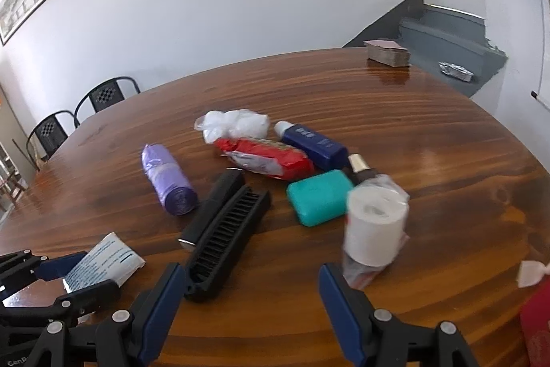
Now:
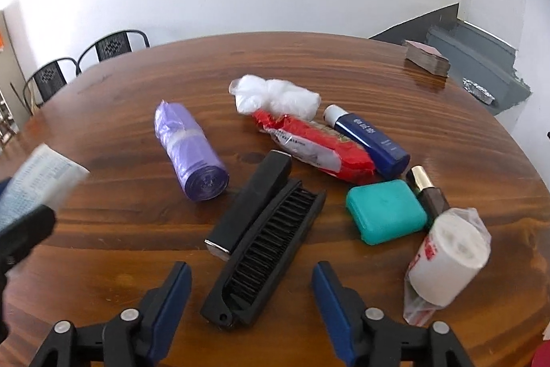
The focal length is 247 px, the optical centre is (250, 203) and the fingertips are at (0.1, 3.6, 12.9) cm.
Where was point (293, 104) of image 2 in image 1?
[245, 128]
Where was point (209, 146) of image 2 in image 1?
[181, 173]
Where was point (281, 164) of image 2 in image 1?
[233, 177]
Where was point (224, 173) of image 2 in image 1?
[192, 191]
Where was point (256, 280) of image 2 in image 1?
[214, 261]
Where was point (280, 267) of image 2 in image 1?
[230, 250]
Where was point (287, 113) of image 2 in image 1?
[241, 136]
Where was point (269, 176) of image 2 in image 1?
[223, 188]
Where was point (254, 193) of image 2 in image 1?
[213, 202]
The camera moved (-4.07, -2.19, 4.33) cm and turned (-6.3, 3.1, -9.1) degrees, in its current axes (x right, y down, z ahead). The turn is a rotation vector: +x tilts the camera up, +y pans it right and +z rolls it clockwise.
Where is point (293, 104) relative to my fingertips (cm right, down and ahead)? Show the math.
In image 1: (245, 128)
Lens distortion: too large to triangulate
Depth ≈ 20.0 cm
Right of the camera ≈ 3.7 cm
Down from the camera ≈ -8.6 cm
Offset = (right, down, depth) − fingertips = (3.7, -8.6, 20.0) − (0.1, 3.6, 12.9) = (3.6, -12.2, 7.1) cm
Would closing now pinch that exact spot? no
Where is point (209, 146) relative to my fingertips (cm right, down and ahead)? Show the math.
In image 1: (181, 173)
Lens distortion: too large to triangulate
Depth ≈ 16.8 cm
Right of the camera ≈ -2.9 cm
Down from the camera ≈ -4.0 cm
Offset = (right, down, depth) − fingertips = (-2.9, -4.0, 16.8) − (0.1, 3.6, 12.9) = (-3.0, -7.6, 3.9) cm
Would closing now pinch that exact spot? no
